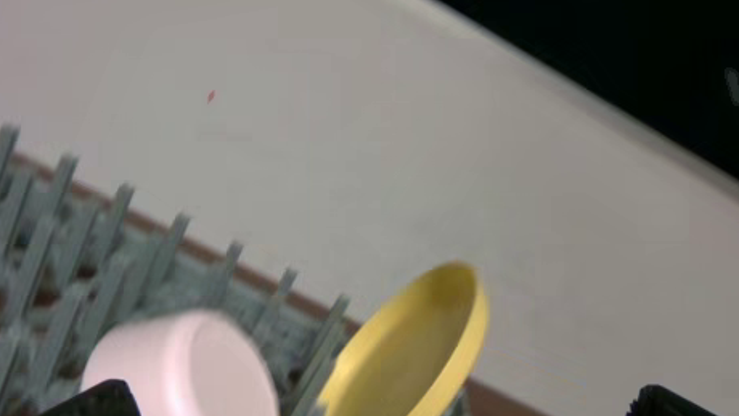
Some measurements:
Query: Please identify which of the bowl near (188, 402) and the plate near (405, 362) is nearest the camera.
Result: bowl
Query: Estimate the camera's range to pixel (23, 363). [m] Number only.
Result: 0.327
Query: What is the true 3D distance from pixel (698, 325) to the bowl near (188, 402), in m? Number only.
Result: 0.651
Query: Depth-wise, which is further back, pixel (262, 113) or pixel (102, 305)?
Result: pixel (262, 113)
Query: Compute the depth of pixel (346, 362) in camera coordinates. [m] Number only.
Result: 0.443
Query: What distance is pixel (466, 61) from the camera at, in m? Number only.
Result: 0.591
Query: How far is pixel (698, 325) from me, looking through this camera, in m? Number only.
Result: 0.651
